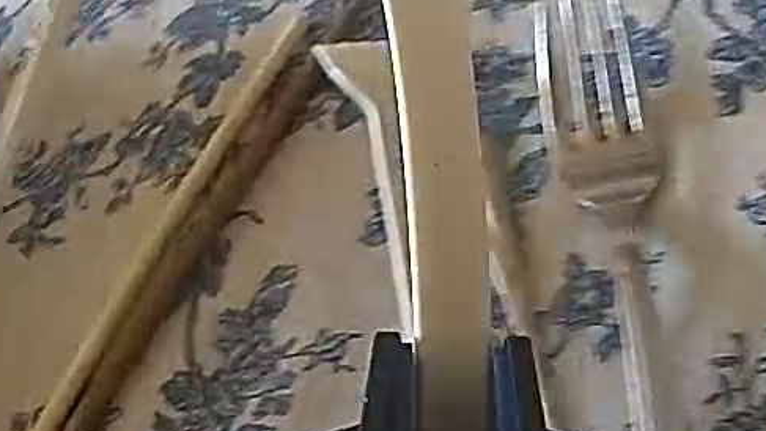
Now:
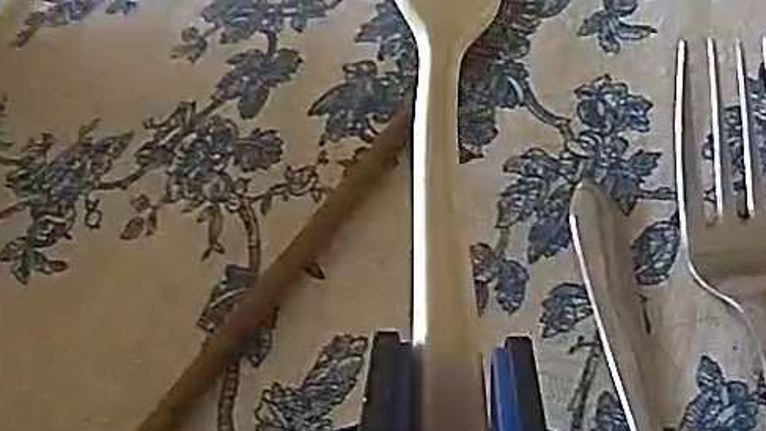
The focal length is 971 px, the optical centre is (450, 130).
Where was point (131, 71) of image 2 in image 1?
[107, 83]
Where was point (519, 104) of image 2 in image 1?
hidden
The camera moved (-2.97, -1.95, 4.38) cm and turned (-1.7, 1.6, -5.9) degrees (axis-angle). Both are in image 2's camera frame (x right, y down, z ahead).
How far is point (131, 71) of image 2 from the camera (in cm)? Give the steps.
In image 1: (107, 83)
Lens distortion: too large to triangulate
Estimated depth ≈ 24.6 cm
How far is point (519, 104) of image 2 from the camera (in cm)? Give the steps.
In image 1: hidden, so can't triangulate
Estimated depth ≈ 22.4 cm
